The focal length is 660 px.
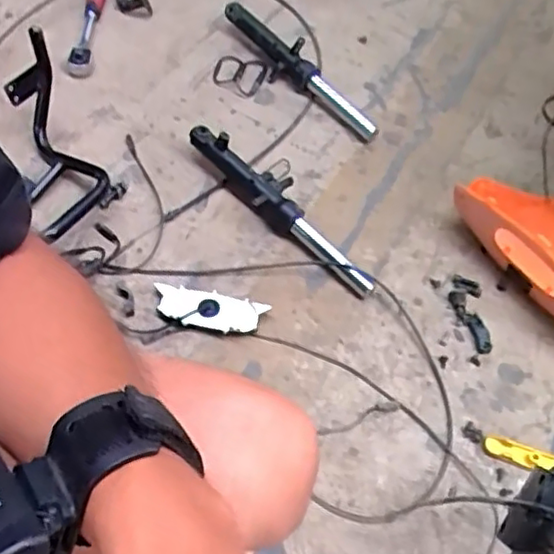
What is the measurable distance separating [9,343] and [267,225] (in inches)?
24.79

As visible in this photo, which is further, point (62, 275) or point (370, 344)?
point (370, 344)

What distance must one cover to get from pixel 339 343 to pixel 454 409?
0.539 ft

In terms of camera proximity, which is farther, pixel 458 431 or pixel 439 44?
pixel 439 44

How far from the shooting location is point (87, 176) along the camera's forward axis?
35.47 inches

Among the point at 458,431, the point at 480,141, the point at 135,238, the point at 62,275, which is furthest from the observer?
the point at 480,141

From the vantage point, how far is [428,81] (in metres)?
1.05

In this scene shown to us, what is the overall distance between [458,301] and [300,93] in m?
0.39

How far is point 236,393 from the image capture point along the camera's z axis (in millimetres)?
345

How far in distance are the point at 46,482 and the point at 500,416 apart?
2.187 ft

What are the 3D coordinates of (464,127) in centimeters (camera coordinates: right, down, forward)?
(28.5, -22.6, 101.6)

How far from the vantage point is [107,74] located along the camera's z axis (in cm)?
102.1

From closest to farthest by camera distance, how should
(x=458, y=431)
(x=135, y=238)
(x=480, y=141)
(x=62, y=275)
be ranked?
(x=62, y=275)
(x=458, y=431)
(x=135, y=238)
(x=480, y=141)

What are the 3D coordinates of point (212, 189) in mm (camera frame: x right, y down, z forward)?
(-91, -123, 938)

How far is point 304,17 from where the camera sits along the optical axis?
42.28 inches

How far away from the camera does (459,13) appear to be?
110.7 cm

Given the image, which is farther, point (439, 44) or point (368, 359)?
point (439, 44)

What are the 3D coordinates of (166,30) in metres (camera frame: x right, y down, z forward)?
(-0.176, -0.391, 1.067)

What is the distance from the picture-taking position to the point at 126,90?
39.67 inches

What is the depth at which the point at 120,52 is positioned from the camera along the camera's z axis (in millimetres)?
1035

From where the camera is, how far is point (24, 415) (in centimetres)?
28.3

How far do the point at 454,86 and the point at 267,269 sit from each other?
438 millimetres

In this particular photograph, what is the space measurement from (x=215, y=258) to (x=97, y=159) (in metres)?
0.23
